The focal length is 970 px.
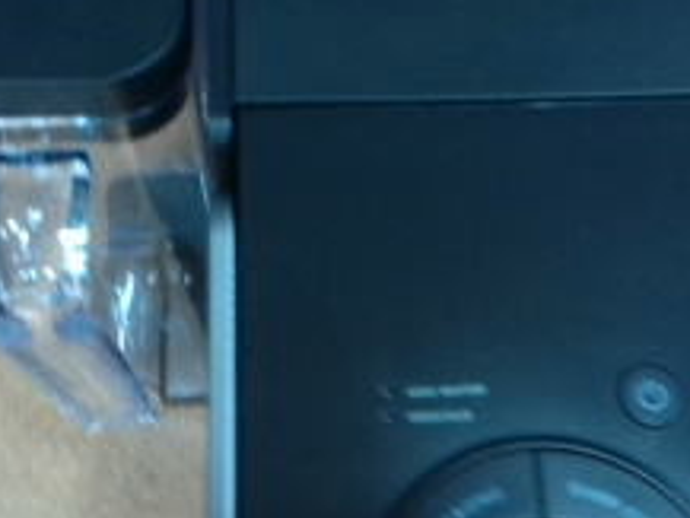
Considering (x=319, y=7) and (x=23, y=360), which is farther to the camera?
(x=23, y=360)

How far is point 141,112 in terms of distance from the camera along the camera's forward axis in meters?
0.219

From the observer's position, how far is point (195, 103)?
8.72 inches

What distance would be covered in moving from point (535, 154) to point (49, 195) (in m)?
0.112

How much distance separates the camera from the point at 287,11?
21.1 cm

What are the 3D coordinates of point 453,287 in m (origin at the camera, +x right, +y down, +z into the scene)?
(0.021, 0.006, 0.190)

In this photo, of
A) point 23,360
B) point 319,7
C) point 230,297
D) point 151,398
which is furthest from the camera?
point 151,398

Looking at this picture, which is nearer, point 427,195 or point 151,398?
point 427,195

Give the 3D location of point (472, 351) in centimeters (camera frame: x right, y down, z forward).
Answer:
(2.4, 1.8, 18.5)

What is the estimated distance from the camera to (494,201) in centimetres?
19.7

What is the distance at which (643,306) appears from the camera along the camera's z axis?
0.190 metres

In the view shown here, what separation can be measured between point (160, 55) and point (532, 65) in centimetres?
7.9

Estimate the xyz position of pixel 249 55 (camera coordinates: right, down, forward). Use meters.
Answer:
(-0.020, -0.043, 0.207)

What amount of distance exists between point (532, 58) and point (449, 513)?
9.8 centimetres

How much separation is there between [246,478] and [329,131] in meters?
0.072

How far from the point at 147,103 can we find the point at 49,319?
0.056 meters

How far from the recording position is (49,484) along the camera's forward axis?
467mm

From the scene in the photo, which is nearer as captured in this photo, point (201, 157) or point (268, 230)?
point (268, 230)

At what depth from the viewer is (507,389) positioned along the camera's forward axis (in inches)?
7.18

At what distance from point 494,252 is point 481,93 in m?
0.036

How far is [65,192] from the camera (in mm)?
229

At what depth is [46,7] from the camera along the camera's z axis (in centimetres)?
20.9

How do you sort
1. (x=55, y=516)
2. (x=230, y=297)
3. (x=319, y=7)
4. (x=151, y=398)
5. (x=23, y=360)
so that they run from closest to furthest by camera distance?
(x=230, y=297), (x=319, y=7), (x=23, y=360), (x=151, y=398), (x=55, y=516)
